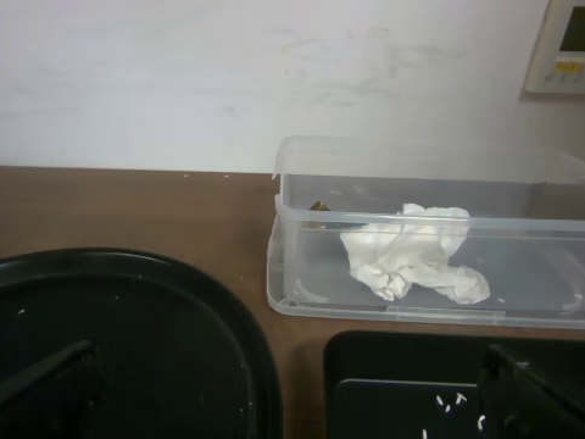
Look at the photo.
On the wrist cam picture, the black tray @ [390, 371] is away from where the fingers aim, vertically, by 5.8 inches down.
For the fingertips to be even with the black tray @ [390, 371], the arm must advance 5.6 inches.
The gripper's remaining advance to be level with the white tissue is 8.8 inches.
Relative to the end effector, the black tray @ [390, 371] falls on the right.
